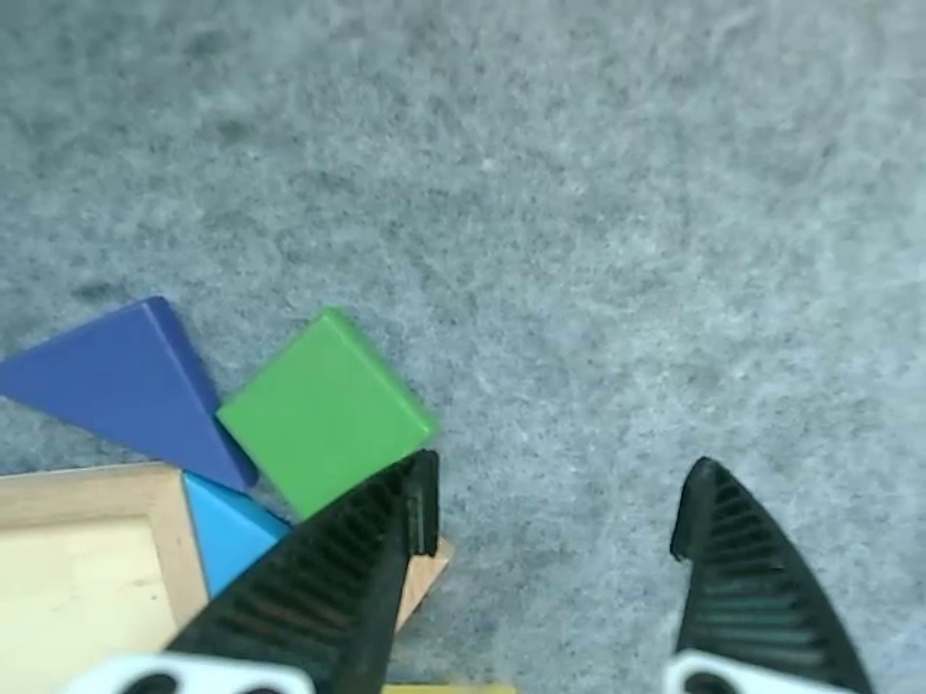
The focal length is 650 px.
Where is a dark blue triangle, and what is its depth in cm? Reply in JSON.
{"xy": [123, 376], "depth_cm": 14.1}
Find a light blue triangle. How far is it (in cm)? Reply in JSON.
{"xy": [236, 528], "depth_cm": 14.8}
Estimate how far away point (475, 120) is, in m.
0.134
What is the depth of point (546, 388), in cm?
14.5
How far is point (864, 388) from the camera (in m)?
0.141
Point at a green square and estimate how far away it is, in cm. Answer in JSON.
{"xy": [326, 418], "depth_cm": 13.8}
